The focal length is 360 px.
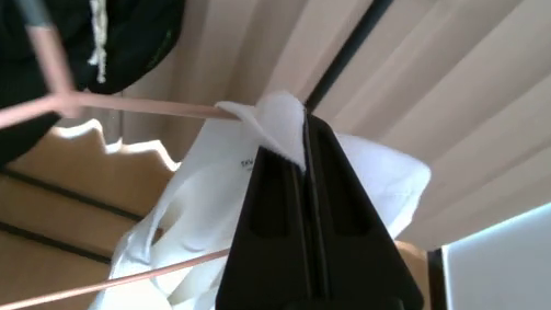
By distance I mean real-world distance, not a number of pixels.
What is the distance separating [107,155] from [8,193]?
1.002 feet

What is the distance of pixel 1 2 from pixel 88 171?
0.821 m

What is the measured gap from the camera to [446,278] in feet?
4.047

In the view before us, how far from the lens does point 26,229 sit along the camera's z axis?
3.351 ft

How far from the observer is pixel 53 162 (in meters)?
1.133

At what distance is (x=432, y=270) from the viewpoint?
131.9 centimetres

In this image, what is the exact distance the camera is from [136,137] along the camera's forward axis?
126.6 cm

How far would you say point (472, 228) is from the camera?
122.7 cm

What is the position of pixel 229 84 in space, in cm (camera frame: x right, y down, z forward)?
(-14.2, -21.5, 107.1)

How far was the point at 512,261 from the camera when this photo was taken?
1051mm

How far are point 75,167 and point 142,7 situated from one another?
2.417ft

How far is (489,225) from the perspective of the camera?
1.175m

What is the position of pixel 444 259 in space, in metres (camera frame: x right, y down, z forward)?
(0.609, 0.376, 1.284)

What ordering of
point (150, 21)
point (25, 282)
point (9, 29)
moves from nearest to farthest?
point (9, 29)
point (150, 21)
point (25, 282)

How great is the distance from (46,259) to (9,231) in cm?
13.3

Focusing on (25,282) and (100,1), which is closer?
(100,1)

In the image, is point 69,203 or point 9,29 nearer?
point 9,29

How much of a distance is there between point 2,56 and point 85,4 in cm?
14.2

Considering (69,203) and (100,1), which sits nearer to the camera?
(100,1)

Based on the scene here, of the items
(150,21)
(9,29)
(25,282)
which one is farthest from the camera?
(25,282)

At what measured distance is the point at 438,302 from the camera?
123.0 centimetres

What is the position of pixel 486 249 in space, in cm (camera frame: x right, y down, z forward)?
(68.4, 30.5, 114.9)

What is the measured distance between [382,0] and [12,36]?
1.645ft
